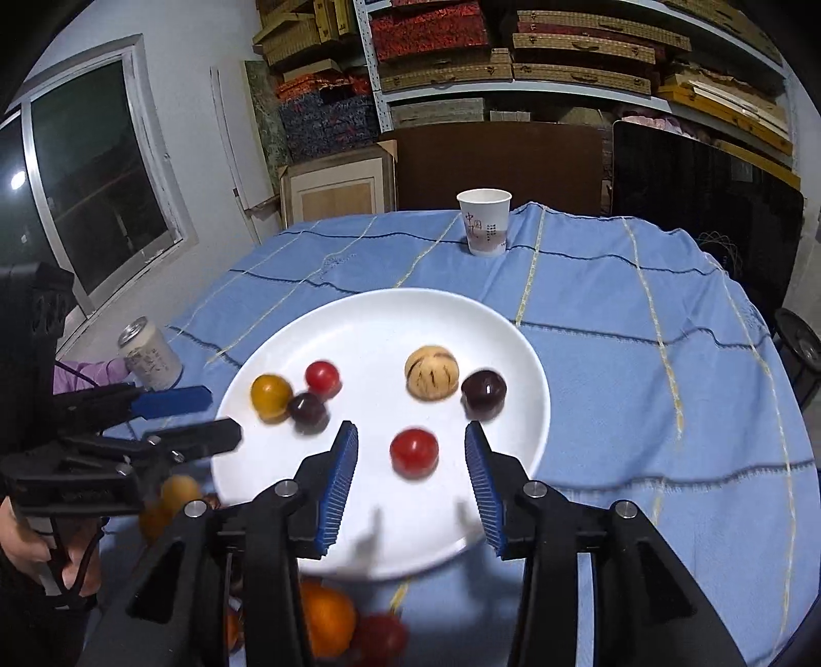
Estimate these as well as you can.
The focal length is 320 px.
If you trim the photo inward from its right edge, which gets cut off first, the paper cup or the yellow tomato @ (271, 393)?
the paper cup
If a gripper meant to grasp the rightmost of the striped pale melon or the yellow tomato @ (271, 393) in the image slipped onto the other one, which did it end up grasping?
the yellow tomato
